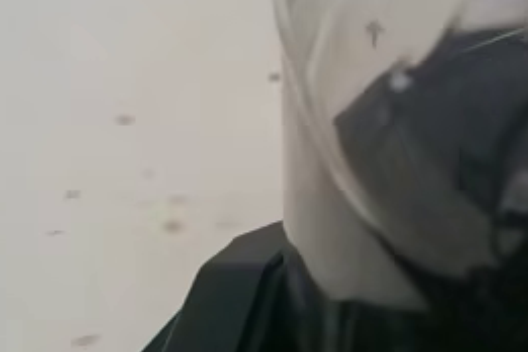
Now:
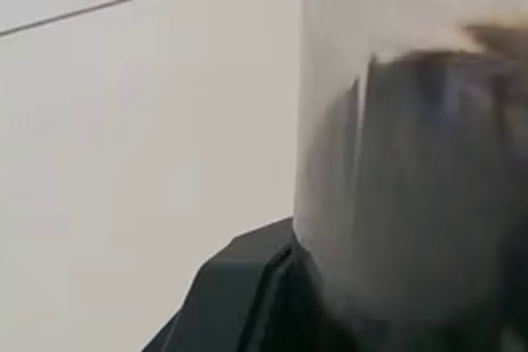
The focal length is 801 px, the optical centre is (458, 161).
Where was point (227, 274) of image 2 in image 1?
on the gripper
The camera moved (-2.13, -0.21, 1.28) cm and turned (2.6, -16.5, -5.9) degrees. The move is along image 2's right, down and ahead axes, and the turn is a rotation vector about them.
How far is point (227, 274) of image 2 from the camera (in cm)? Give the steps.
In image 1: it moves with the camera, so can't triangulate
Depth ≈ 7.5 cm
